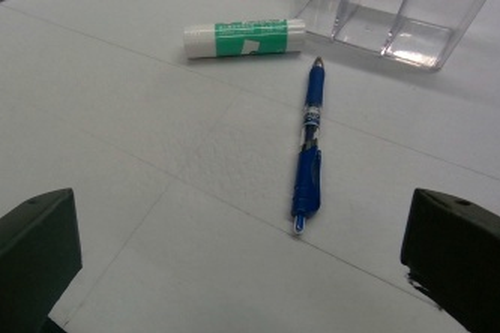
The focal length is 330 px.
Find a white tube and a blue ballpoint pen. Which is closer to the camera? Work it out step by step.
White tube: pixel (269, 36), depth: about 25.7 cm
Blue ballpoint pen: pixel (307, 200), depth: about 19.3 cm
Comparison: 19.3 < 25.7
Answer: blue ballpoint pen
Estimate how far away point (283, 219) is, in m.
0.20
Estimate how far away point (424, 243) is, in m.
0.08
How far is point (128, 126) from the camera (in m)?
0.25
